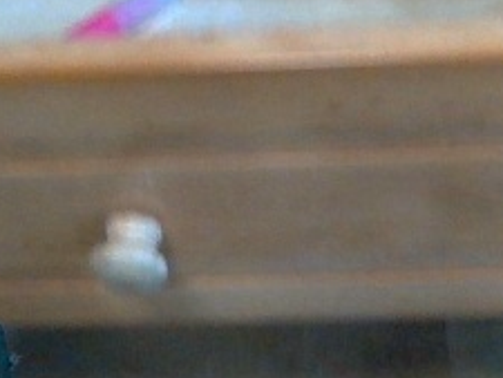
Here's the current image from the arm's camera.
How wide do my fingers need to spread to hold the round light knob at <133, 249>? (Unit: cm) No need to be exact.
I'd say 2 cm.
What's the camera depth reading for the marker at <126, 7>? (Unit: cm) No need to be exact.
Estimated at 40 cm.
For the log: distance between the marker at <126, 7> and the drawer at <244, 79>? (Unit: cm) No need to be exact.
Roughly 16 cm.
Which one is less deep in the scene, the round light knob at <133, 249> or the drawer at <244, 79>?
the drawer
